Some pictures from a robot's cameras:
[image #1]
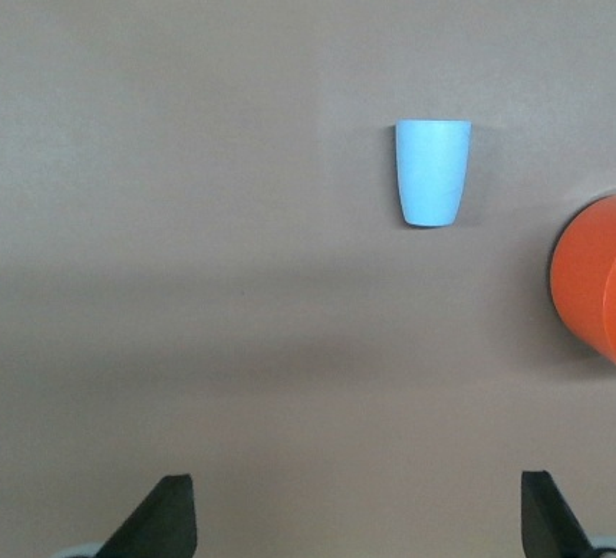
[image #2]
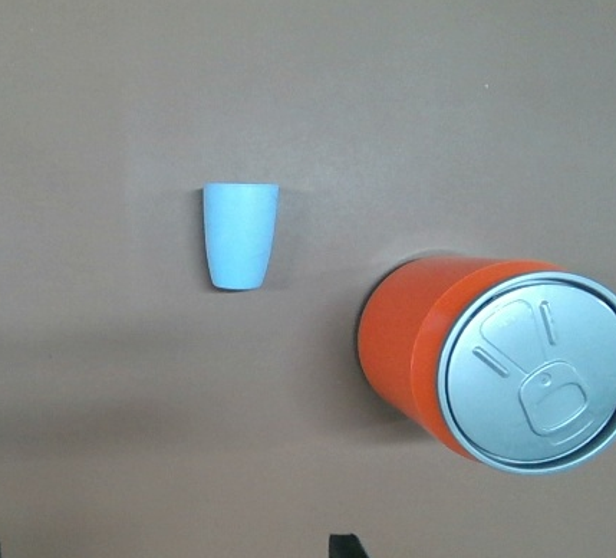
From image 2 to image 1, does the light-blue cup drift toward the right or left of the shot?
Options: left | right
right
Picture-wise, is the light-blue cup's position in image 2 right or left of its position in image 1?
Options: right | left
left
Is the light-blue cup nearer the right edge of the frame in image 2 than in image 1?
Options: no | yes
no
